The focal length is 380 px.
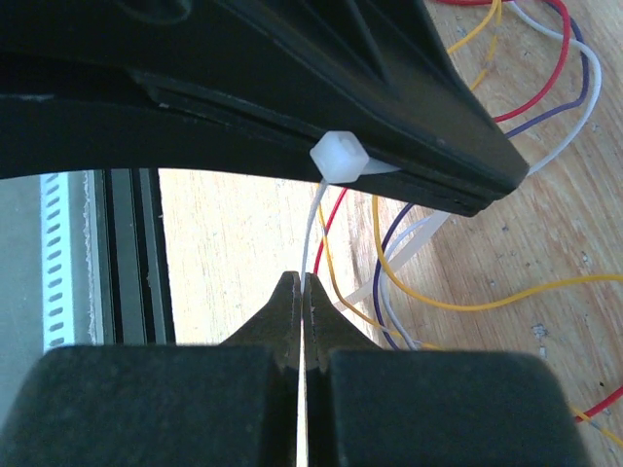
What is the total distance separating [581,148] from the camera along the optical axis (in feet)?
0.465

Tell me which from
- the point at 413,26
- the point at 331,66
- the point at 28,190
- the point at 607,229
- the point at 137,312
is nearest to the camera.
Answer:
the point at 331,66

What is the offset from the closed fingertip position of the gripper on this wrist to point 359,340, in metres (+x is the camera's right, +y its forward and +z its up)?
(0.016, -0.067, -0.004)

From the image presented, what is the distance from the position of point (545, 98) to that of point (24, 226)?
1.231 ft

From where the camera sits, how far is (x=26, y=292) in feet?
0.984

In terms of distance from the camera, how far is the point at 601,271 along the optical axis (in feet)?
0.438

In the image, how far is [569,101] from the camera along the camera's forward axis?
0.145 meters

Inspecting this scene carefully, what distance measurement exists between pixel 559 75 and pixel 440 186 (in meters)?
0.109

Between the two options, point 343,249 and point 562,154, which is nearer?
point 562,154

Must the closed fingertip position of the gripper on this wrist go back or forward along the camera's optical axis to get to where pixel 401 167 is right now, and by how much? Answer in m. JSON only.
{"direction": "back", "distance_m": 0.073}

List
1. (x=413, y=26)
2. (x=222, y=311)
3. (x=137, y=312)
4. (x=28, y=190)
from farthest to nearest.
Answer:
(x=28, y=190), (x=137, y=312), (x=222, y=311), (x=413, y=26)

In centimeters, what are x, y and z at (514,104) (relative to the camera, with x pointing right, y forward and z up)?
(8.2, 15.4, 5.4)

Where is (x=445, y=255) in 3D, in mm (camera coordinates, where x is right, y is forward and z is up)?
(55, 159, -8)

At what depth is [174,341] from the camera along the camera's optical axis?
0.225 m

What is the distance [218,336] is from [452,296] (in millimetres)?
125

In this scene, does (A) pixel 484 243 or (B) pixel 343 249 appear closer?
(A) pixel 484 243

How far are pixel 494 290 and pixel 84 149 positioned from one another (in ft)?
0.469

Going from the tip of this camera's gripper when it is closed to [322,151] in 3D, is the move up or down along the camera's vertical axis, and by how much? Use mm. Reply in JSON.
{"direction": "up", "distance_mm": 33}

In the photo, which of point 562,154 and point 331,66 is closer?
point 331,66

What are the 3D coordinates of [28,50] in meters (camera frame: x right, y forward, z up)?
(-0.038, 0.050, 0.024)

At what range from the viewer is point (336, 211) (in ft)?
0.609

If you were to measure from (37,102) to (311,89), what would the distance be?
4.1 cm

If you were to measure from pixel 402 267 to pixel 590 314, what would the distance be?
2.73 inches

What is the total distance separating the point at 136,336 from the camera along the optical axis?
0.776 ft

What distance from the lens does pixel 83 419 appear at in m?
0.030

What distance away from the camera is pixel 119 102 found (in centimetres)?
6.0

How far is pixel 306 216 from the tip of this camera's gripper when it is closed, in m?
0.053
